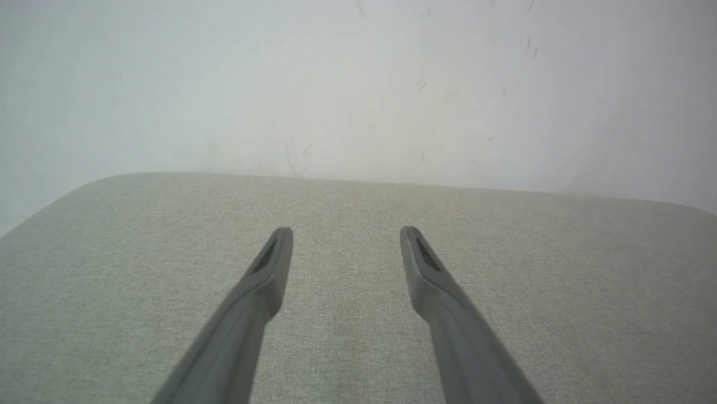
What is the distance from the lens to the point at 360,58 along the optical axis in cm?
45.3

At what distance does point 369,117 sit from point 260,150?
0.222 meters

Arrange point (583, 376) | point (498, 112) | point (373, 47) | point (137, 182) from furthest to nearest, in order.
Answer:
point (498, 112) > point (373, 47) > point (137, 182) > point (583, 376)

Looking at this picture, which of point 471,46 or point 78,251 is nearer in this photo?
point 78,251

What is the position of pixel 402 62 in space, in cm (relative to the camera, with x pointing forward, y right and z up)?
(45.6, 7.5, 25.7)

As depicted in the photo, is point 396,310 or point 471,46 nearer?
point 396,310

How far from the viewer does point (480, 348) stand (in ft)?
0.198

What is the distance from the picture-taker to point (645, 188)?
0.593 metres

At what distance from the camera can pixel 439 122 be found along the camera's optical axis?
0.513 meters

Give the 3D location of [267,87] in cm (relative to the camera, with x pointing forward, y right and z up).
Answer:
(47.5, -15.9, 22.3)

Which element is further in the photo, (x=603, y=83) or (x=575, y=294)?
(x=603, y=83)

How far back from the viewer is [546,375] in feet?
0.578

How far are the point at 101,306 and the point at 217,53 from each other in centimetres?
42.0

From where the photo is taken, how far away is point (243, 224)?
0.949 ft

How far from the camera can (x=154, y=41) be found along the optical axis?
0.430 metres

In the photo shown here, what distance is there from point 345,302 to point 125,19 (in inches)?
22.01

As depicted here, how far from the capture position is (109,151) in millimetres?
532

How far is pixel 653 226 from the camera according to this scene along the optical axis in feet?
1.195

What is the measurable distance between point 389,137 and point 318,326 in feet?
1.360

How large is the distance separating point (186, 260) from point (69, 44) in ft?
1.639

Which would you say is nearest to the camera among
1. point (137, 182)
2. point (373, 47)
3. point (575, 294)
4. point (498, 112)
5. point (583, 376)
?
point (583, 376)

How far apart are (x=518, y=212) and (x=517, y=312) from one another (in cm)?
18.2

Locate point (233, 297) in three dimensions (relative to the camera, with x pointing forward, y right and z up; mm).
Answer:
(73, -34, -23)
